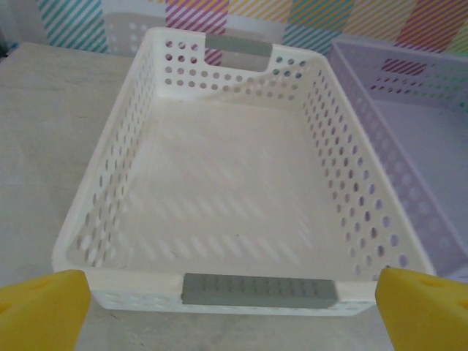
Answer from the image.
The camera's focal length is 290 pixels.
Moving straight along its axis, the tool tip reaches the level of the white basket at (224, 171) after 0.204 m.
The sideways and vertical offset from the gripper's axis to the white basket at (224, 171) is 0.005 m left and 0.055 m down.
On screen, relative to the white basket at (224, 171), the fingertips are lower.
